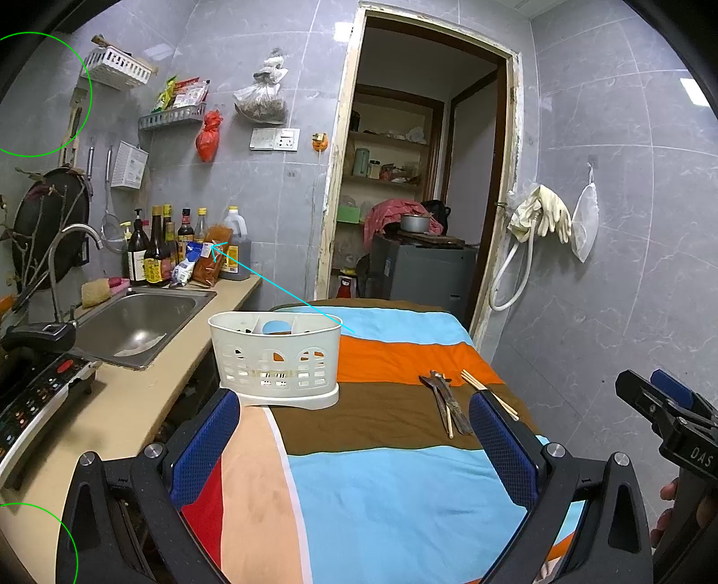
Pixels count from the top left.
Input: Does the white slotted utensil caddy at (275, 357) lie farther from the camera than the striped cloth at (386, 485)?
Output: yes
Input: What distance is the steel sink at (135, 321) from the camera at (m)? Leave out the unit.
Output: 0.679
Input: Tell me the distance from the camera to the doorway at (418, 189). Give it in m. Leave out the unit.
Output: 2.149
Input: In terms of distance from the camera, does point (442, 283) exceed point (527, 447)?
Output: yes
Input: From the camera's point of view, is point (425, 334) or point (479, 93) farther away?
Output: point (479, 93)
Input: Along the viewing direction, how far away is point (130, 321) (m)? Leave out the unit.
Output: 0.666
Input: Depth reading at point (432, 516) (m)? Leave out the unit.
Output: 0.225
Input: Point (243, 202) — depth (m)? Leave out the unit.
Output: 0.876
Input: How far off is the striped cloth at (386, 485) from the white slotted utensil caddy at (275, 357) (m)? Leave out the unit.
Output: 0.211
